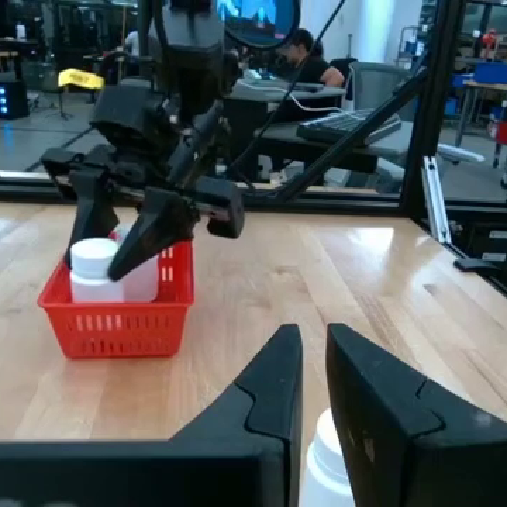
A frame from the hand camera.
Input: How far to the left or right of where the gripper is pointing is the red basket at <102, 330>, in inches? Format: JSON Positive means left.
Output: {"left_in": 5.4}
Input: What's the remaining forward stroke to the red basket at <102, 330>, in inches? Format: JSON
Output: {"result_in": 8.4}
